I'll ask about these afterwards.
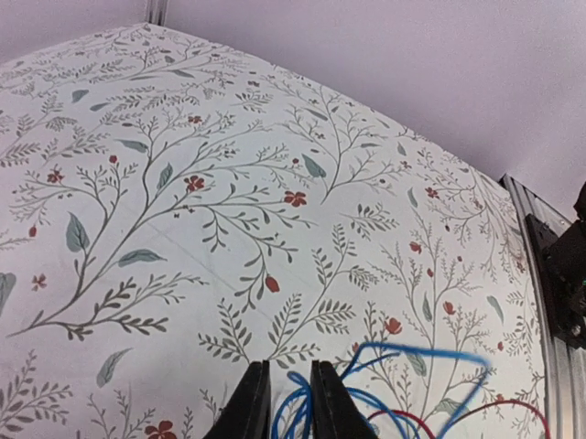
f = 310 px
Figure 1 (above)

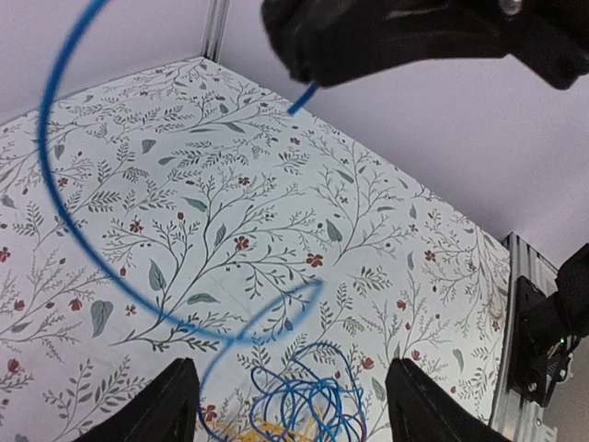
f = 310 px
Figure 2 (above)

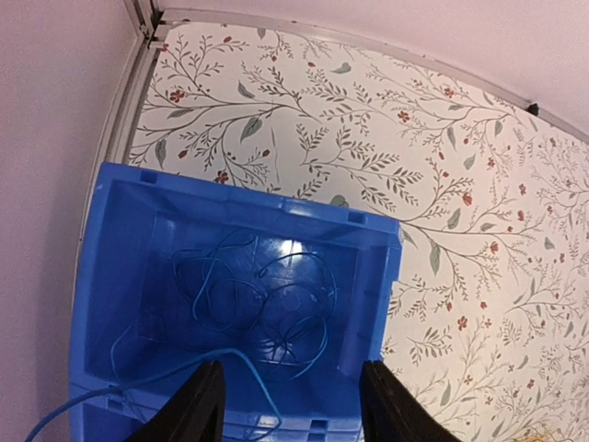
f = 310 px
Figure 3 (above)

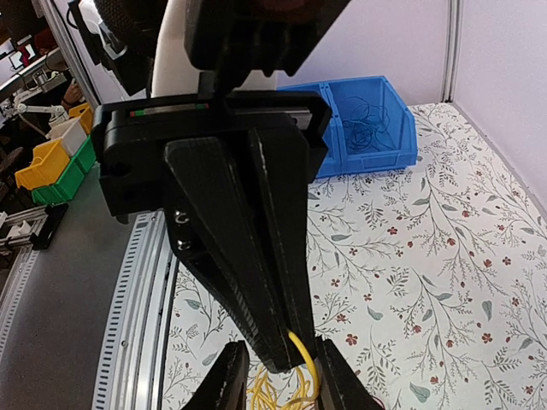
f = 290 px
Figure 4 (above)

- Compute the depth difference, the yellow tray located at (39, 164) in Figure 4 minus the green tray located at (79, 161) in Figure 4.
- Just about -0.161 m.
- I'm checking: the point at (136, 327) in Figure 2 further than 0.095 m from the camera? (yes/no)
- yes
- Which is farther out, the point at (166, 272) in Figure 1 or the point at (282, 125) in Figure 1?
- The point at (282, 125) in Figure 1 sits farther back.
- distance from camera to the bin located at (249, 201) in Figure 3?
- The bin located at (249, 201) in Figure 3 sits about 0.191 m away.
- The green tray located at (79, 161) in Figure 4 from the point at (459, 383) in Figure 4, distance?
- 1.042 m or so.
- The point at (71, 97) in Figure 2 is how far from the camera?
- Estimated at 0.385 m.
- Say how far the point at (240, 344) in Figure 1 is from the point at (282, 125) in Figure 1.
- Roughly 0.226 m.
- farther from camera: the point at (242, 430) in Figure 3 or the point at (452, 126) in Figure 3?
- The farther one is the point at (452, 126) in Figure 3.
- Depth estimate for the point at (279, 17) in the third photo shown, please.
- Roughly 0.347 m from the viewpoint.
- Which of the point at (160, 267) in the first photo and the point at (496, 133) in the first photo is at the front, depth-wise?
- That's the point at (160, 267) in the first photo.
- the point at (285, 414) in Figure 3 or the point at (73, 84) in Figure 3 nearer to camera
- It looks like the point at (285, 414) in Figure 3 is nearer.
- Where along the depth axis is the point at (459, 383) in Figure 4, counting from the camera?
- It's roughly 0.276 m from the lens.
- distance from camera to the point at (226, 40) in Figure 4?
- About 0.064 m from the camera.
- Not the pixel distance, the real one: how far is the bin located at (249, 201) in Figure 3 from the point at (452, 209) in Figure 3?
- Close to 0.261 m.
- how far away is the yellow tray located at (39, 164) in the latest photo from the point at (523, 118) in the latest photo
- Looks like 1.166 m.
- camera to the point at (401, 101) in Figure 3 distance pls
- 0.348 m, roughly.
